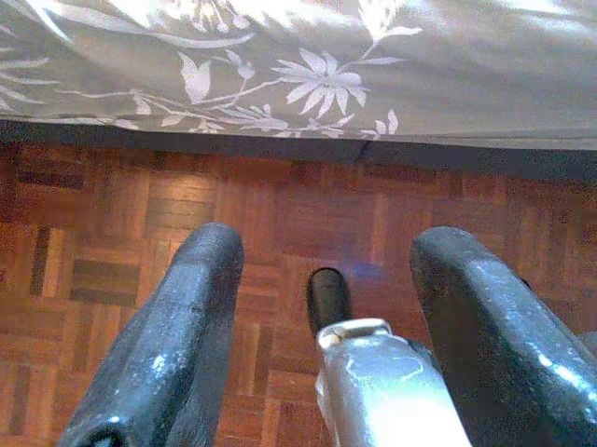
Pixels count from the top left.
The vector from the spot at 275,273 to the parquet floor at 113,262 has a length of 30.4 cm.
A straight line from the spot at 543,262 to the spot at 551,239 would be 4.4 cm long.
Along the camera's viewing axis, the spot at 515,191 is 68.9 cm out.
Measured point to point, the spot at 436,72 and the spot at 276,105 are 15.5 cm apart.
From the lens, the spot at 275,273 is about 68.8 cm away.
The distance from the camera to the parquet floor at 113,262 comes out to 70.1 cm.
